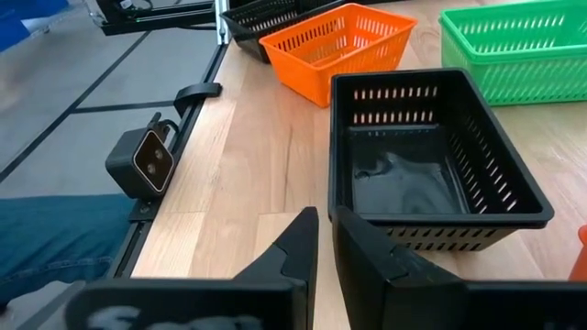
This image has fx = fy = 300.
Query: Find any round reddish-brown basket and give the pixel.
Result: Not in this picture
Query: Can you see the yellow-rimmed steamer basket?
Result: Nope
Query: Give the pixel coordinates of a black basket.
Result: (431, 157)
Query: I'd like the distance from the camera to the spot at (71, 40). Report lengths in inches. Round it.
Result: 124
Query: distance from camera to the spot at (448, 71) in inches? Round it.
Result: 10
